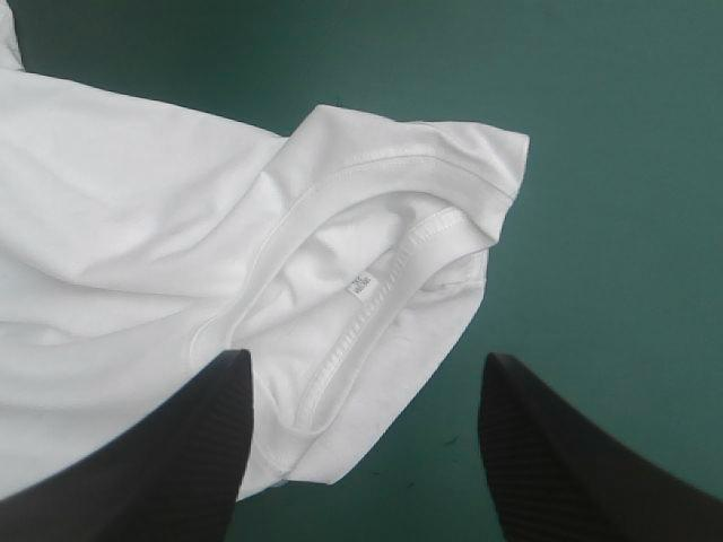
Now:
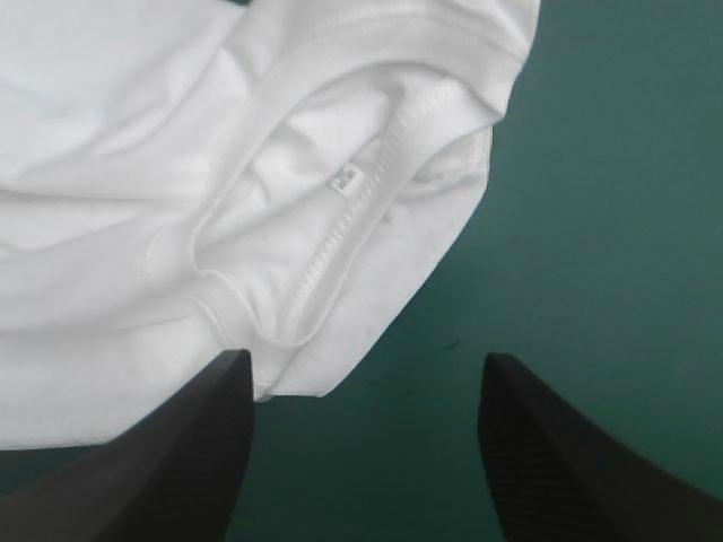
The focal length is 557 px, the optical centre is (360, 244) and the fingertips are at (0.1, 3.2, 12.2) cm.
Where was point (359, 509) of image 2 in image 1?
out of view
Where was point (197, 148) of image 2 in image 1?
[237, 254]
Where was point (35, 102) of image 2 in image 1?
[100, 208]
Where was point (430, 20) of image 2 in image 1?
[438, 161]
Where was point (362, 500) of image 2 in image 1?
out of view
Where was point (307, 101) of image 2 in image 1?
[333, 219]
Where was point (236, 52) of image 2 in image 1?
[275, 176]
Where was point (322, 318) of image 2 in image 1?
[336, 411]
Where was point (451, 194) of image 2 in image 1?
[452, 303]
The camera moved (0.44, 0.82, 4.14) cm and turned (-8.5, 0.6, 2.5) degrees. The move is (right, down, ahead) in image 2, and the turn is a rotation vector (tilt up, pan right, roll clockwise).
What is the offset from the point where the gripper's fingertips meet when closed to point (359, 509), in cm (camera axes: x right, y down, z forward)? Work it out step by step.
Match in image 1: out of view, so can't triangulate
Depth ≈ 27.8 cm
Right of the camera = (x - centre x) × depth / focal length = (359 - 360) × 27.8 / 557 = 0.0 cm
Down from the camera = (y - centre y) × depth / focal length = (509 - 244) × 27.8 / 557 = 13.2 cm
Offset = (right, down, depth) - fingertips = (0.0, 13.2, 27.8) - (0.1, 3.2, 12.2) = (-0.1, 10.0, 15.6) cm
Between the fingers? no
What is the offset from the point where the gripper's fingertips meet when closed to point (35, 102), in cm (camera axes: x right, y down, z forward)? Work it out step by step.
Match in image 1: (100, 208)
Lens distortion: small
Without the rotation = (100, 208) rotated by (8.5, -0.6, -2.5) degrees = (85, 135)
Shift in x = 85 - 35 = 50 px
Pixels from centre = 85 - 360 = -275 px
Depth = (focal length × move right - pixels from centre × move ahead) / shift = (557 × 0.44 - (-275) × 4.14) / 50 = (245.08 - (-1138.5)) / 50 = 1383.58 / 50 = 27.7 cm
Right of the camera ≈ -16.0 cm
Down from the camera ≈ -7.0 cm
Offset = (right, down, depth) - fingertips = (-16.0, -7.0, 27.7) - (0.1, 3.2, 12.2) = (-16.1, -10.2, 15.5) cm
Between the fingers? no
